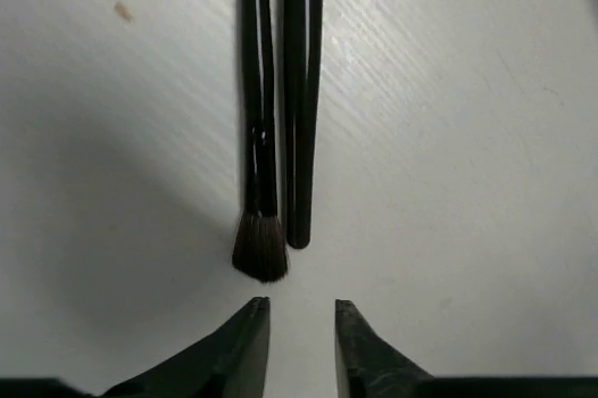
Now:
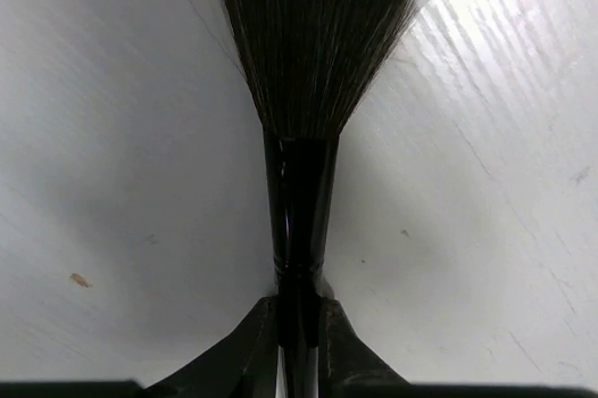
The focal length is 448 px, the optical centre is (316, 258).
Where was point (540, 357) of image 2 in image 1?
[529, 82]
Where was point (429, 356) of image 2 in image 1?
[438, 88]
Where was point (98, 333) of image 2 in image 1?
[141, 84]
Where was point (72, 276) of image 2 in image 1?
[116, 6]
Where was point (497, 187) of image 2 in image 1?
out of view
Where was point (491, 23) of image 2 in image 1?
out of view
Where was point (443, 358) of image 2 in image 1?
[451, 90]
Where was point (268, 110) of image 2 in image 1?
moved
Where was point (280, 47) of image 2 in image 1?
moved
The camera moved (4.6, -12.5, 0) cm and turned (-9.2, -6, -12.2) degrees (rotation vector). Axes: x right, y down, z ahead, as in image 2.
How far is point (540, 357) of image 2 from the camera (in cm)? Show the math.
Match in image 1: (529, 82)
Lens distortion: small
Without the rotation = (529, 82) rotated by (9.2, 6, 12.2) degrees = (655, 41)
Shift in y = 41 - 357 = -316 px
Pixels from centre = 41 - 258 = -217 px
Depth = (focal length × move down - pixels from centre × move ahead) / shift = (448 × (-12.5) - (-217) × 0) / (-316) = (-5600 - 0) / (-316) = -5600 / (-316) = 17.7 cm
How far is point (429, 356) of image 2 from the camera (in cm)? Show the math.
Match in image 1: (438, 88)
Lens distortion: small
Without the rotation = (438, 88) rotated by (9.2, 6, 12.2) degrees = (547, 31)
Shift in y = 31 - 356 = -325 px
Pixels from centre = 31 - 258 = -227 px
Depth = (focal length × move down - pixels from centre × move ahead) / shift = (448 × (-12.5) - (-227) × 0) / (-325) = (-5600 - 0) / (-325) = -5600 / (-325) = 17.2 cm
